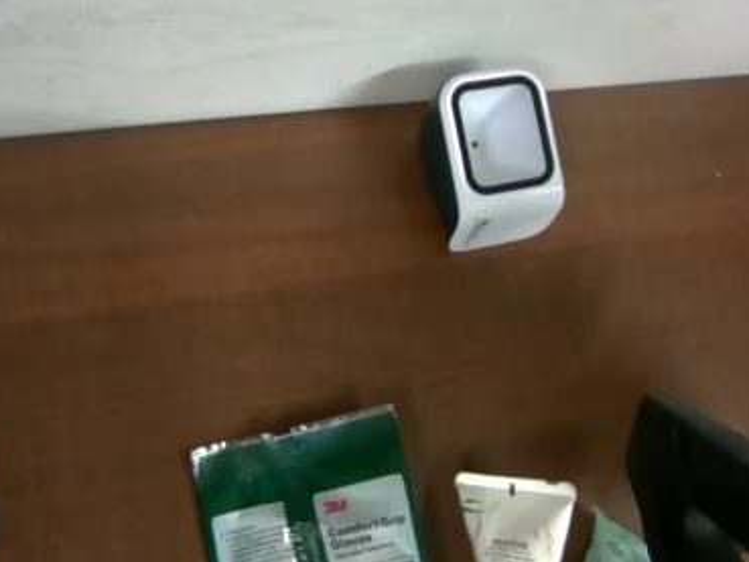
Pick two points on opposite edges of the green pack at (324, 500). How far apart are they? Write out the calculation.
Real size: about 13.9 cm
Edges: (205, 524), (410, 484)
Apparent size = sqrt((410 - 205)^2 + (524 - 484)^2) = 209 px
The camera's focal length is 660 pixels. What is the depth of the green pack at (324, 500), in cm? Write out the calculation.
Distance from the camera = focal length * real size / apparent size = 660 * 13.9 / 209 = 43.9 cm
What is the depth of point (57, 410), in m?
0.458
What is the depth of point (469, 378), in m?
0.502
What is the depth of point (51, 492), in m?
0.437
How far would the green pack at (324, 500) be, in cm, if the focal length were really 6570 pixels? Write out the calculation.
Distance from the camera = focal length * real size / apparent size = 6570 * 13.9 / 209 = 437.0 cm
